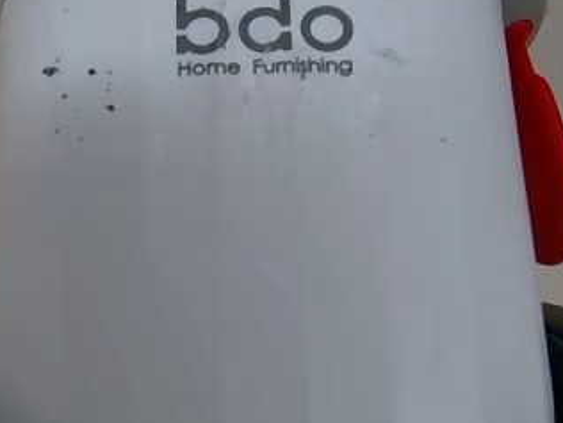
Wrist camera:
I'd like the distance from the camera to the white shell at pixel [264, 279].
69 mm or so.
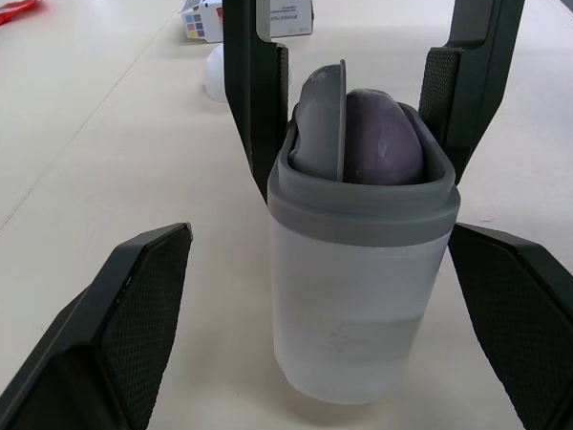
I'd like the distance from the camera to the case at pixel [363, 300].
82 mm or so.
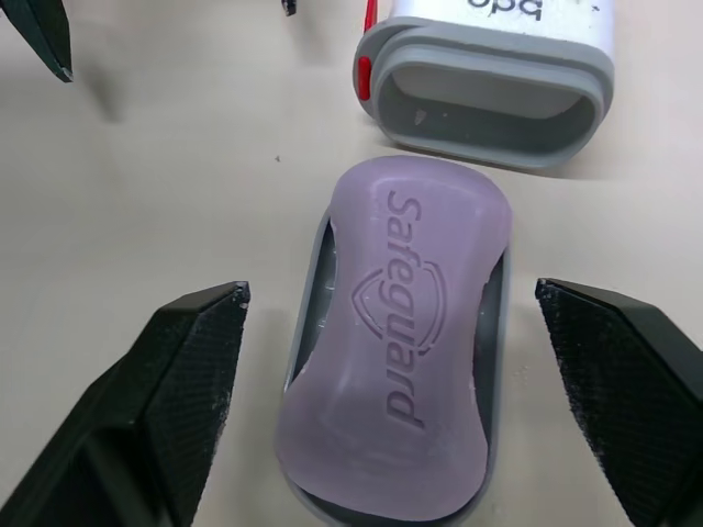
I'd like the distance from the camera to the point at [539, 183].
146 mm or so.
